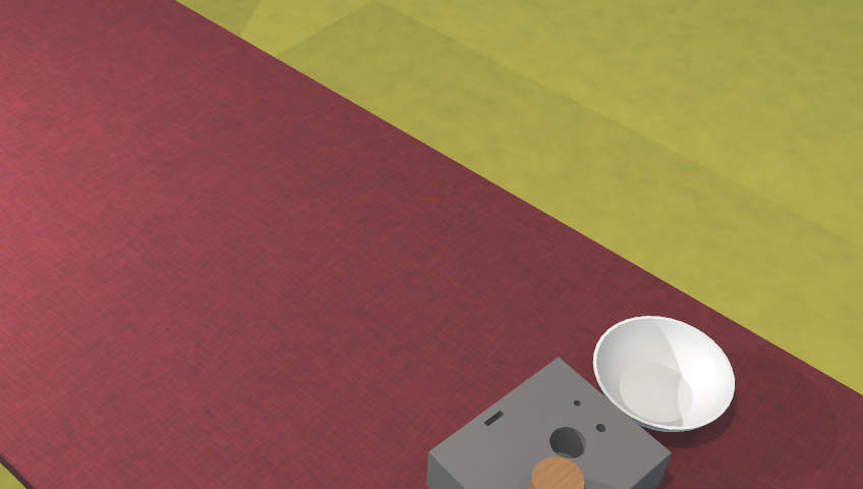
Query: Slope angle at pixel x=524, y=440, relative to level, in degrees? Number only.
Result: 0
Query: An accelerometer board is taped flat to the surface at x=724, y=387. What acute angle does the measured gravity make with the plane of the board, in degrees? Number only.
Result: 27
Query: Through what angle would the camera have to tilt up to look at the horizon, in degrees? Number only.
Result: 45
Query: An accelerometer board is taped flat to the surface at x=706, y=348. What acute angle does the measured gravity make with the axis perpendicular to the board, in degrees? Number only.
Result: 64
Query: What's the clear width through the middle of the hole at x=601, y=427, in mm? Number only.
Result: 8
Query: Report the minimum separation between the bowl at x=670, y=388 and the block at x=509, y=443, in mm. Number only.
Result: 9
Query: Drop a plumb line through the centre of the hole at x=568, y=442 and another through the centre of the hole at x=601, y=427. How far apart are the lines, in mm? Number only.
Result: 33
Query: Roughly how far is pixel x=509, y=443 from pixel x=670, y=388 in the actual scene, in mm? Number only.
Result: 195
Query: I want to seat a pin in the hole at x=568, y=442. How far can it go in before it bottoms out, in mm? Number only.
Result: 39
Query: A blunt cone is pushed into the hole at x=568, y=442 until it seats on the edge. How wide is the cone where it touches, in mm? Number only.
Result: 31
